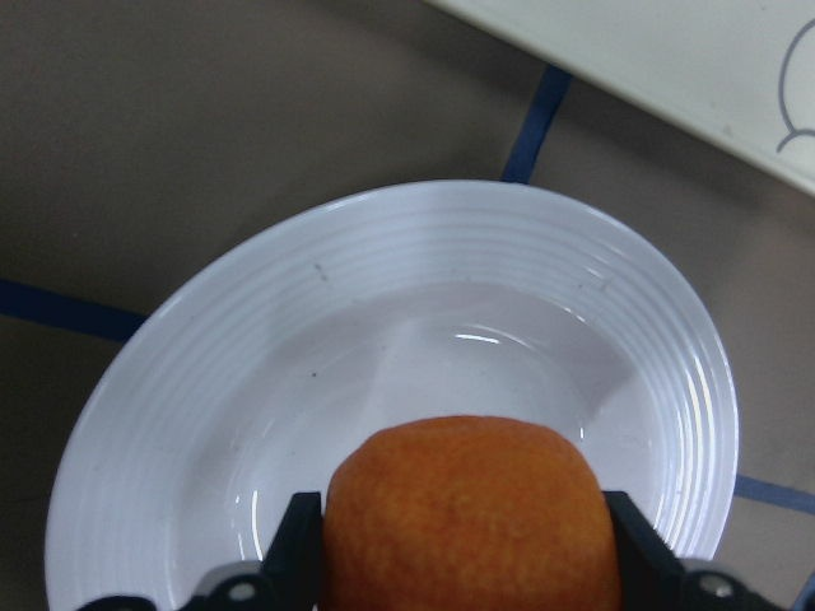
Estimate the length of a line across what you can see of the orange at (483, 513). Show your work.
Real span ~ 6.5 cm
Opposite edges: (325, 513), (608, 513)
Span in the image = 608 - 325 = 283 px
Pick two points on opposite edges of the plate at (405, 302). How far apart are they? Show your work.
Real span ~ 19.5 cm
Opposite edges: (82, 416), (723, 354)
Span in the image = sqrt((723 - 82)**2 + (416 - 354)**2) = 644 px
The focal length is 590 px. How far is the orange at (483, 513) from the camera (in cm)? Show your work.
Depth = focal length * real span / span in the image = 590 * 6.5 / 283 = 13.6 cm
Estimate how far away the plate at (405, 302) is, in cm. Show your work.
Depth = focal length * real span / span in the image = 590 * 19.5 / 644 = 17.9 cm
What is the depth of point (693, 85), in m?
0.203
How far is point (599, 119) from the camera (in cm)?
19.8
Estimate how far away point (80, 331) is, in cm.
17.1
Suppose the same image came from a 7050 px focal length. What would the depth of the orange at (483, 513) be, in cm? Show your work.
Depth = focal length * real span / span in the image = 7050 * 6.5 / 283 = 161.9 cm
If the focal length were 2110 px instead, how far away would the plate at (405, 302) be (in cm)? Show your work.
Depth = focal length * real span / span in the image = 2110 * 19.5 / 644 = 63.9 cm
